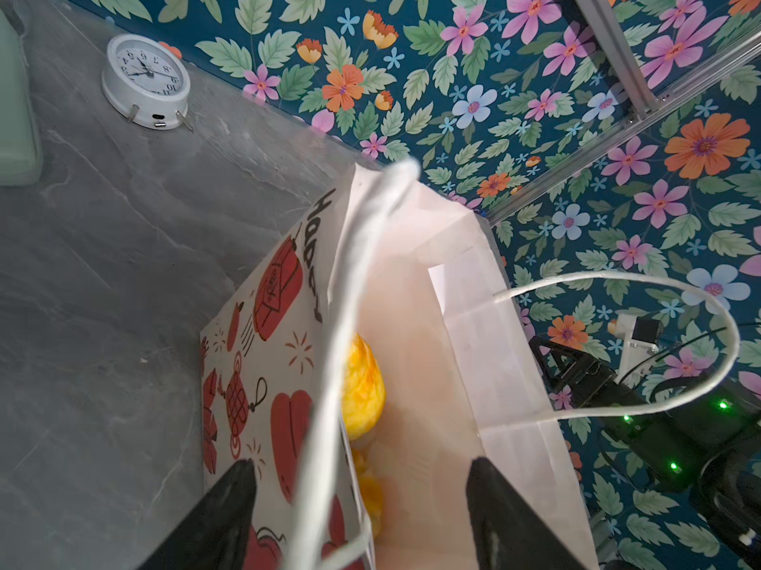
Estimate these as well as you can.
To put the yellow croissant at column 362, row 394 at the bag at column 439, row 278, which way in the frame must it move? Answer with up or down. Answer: up
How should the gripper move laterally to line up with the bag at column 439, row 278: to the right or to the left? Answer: right
